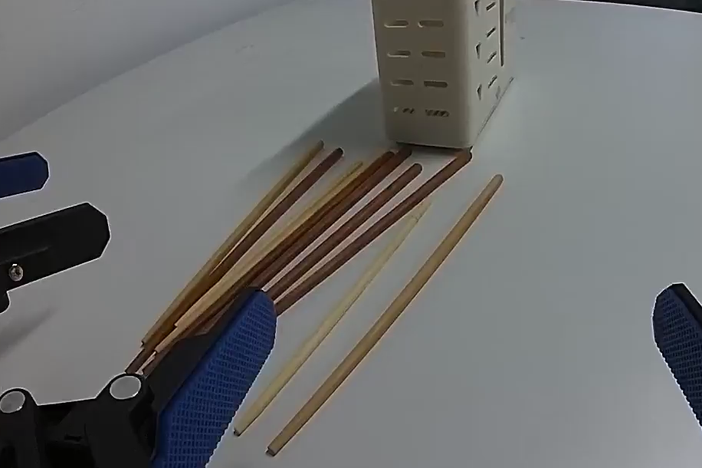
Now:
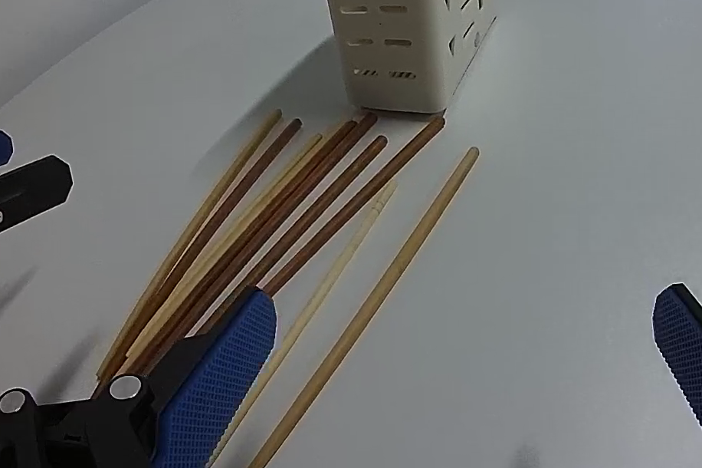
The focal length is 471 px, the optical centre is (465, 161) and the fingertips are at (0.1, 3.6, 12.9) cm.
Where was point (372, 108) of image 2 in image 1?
[406, 143]
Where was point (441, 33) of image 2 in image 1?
[472, 78]
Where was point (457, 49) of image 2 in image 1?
[484, 96]
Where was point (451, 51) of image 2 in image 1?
[478, 96]
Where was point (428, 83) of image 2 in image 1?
[460, 120]
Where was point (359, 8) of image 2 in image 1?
[403, 53]
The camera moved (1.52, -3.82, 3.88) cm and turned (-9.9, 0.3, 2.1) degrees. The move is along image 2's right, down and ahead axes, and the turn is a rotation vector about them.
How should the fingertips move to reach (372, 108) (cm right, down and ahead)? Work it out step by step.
In image 1: (406, 143)
Lens distortion: small
With the camera's turn undone = (406, 143) rotated by (9.9, -0.3, -2.1) degrees = (400, 62)
Shift in y = 62 - 108 = -46 px
Pixels from centre = 62 - 161 = -99 px
Depth = (focal length · move down - pixels from centre · move ahead) / shift = (471 · (-3.82) - (-99) · 3.88) / (-46) = (-1799.22 - (-384.12)) / (-46) = -1415.1 / (-46) = 30.8 cm
Right of the camera ≈ -6.2 cm
Down from the camera ≈ -3.6 cm
Offset = (right, down, depth) - fingertips = (-6.2, -3.6, 30.8) - (0.1, 3.6, 12.9) = (-6.3, -7.2, 17.9) cm
Between the fingers? no
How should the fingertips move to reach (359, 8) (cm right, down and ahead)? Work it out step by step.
In image 1: (403, 53)
Lens distortion: too large to triangulate
Depth by eye ≈ 27.8 cm
Right of the camera ≈ -6.6 cm
Down from the camera ≈ -9.6 cm
Offset = (right, down, depth) - fingertips = (-6.6, -9.6, 27.8) - (0.1, 3.6, 12.9) = (-6.7, -13.2, 14.9) cm
Between the fingers? no
